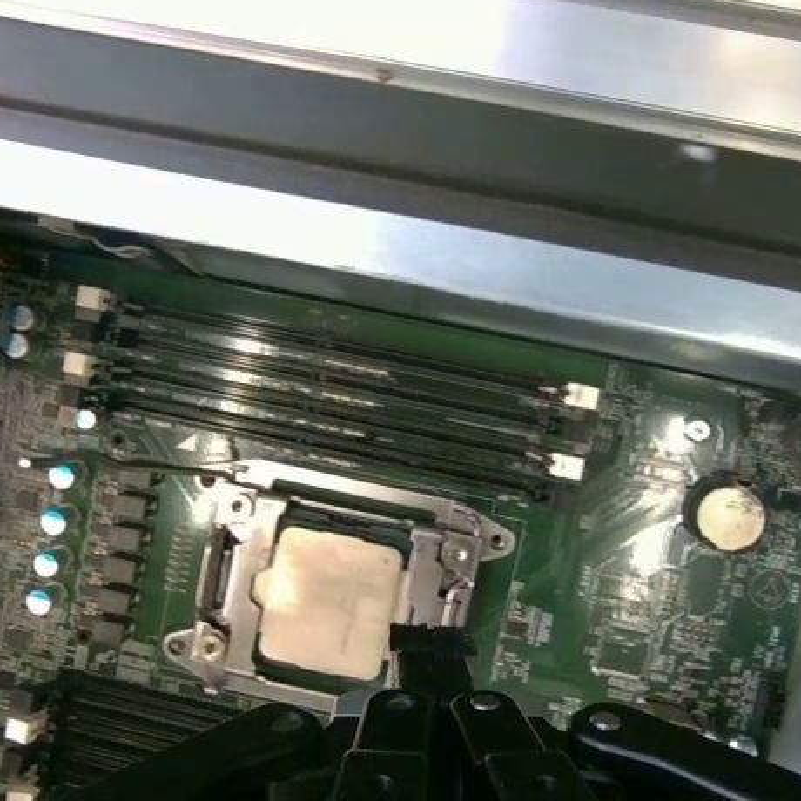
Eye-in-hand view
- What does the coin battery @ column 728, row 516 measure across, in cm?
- Roughly 2.4 centimetres.
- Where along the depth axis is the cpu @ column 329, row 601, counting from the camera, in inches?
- Roughly 8.5 inches.
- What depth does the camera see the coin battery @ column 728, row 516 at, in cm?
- Roughly 20.9 centimetres.
